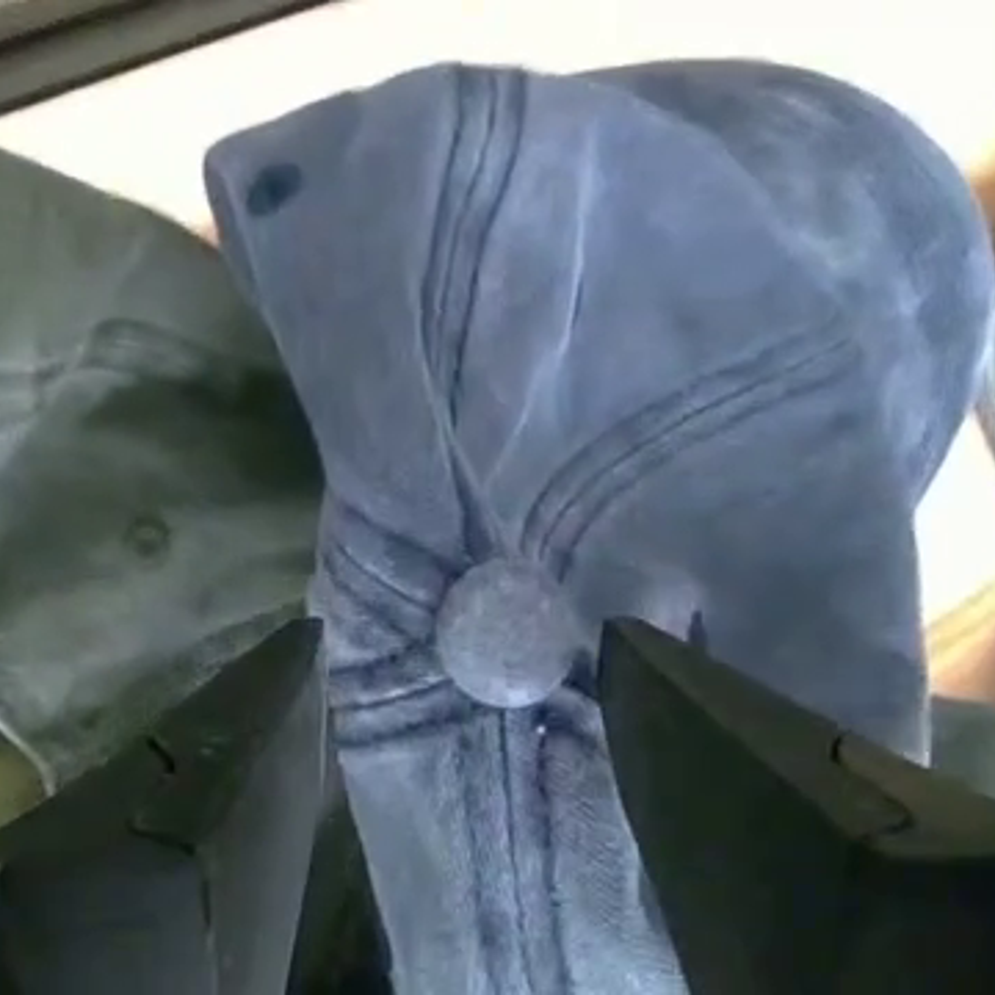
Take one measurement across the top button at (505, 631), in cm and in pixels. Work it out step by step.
True size ~ 1.9 cm
Opposite edges: (456, 582), (558, 684)
Apparent size = sqrt((558 - 456)**2 + (684 - 582)**2) = 144 px
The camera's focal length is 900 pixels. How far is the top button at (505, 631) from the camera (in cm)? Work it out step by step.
Depth = focal length * true size / apparent size = 900 * 1.9 / 144 = 11.9 cm
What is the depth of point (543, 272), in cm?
13.8
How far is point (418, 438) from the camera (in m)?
0.126
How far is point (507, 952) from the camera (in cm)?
12.5
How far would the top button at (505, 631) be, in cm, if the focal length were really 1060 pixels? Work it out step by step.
Depth = focal length * true size / apparent size = 1060 * 1.9 / 144 = 14.0 cm
